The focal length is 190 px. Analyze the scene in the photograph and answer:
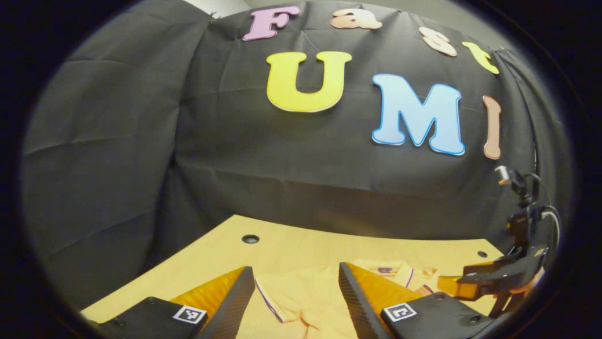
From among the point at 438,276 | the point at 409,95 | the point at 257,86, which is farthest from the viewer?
the point at 257,86

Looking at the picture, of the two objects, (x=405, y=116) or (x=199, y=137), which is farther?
(x=199, y=137)

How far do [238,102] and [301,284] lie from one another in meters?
0.79

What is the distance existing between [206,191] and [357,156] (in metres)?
0.67

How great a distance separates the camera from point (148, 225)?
618mm

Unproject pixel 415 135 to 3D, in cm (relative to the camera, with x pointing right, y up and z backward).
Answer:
(42.2, 14.9, -58.1)

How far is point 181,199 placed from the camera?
805 mm

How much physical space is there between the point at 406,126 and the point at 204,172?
2.850 feet

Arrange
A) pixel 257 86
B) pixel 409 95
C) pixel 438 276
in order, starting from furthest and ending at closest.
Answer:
pixel 257 86 > pixel 409 95 > pixel 438 276

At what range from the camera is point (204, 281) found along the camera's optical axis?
1.005ft

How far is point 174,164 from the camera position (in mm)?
801

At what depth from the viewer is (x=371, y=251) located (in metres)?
0.50

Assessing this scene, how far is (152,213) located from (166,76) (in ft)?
2.69

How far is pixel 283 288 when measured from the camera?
330 millimetres

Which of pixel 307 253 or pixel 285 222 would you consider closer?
pixel 307 253

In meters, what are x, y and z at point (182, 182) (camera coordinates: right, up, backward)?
(-0.594, -0.065, -0.795)

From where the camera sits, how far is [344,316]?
24.5 centimetres

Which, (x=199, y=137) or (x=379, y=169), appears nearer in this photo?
(x=379, y=169)

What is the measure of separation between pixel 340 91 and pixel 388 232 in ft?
2.08

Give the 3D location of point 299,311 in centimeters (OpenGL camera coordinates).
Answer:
(-0.1, -31.2, -26.0)

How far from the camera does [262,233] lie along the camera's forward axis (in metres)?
0.59

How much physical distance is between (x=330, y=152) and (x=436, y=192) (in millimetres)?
443

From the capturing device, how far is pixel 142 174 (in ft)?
2.04
